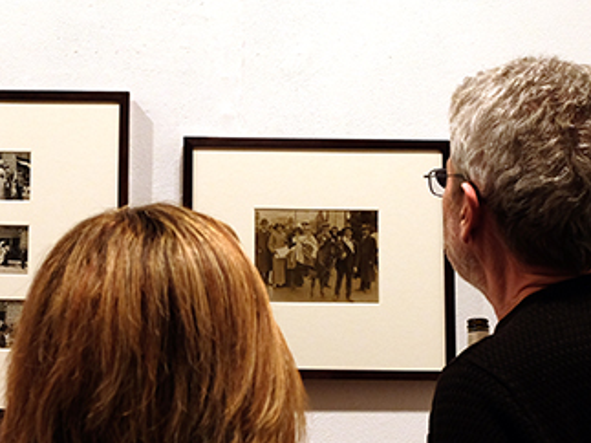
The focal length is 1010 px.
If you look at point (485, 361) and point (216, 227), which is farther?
point (485, 361)

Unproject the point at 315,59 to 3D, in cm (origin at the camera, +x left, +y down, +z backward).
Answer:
(-4, -35, -221)

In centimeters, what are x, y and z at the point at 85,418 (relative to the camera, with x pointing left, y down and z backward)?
(18, 17, -88)

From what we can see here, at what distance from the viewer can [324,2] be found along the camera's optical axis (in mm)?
2221

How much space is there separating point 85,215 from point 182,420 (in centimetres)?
125

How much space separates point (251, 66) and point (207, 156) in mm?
225

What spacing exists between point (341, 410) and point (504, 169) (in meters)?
1.04

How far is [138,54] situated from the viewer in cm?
215

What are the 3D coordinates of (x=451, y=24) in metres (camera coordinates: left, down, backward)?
(-0.33, -0.43, -2.26)

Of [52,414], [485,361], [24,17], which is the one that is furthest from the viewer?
[24,17]

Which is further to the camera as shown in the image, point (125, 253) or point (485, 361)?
point (485, 361)

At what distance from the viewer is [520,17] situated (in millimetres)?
2284

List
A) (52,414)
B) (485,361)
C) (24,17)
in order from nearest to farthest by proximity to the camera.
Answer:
(52,414)
(485,361)
(24,17)

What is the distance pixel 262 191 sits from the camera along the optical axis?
2.14m

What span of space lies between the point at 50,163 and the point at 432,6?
901 mm

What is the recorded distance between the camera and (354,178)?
7.15 ft

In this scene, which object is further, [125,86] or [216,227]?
[125,86]

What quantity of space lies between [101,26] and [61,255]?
51.7 inches

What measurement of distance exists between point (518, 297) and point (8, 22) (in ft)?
4.33

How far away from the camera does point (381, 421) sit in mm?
2199

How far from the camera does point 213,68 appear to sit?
217 cm

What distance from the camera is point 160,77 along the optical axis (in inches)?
84.9

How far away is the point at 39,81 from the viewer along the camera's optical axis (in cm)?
212
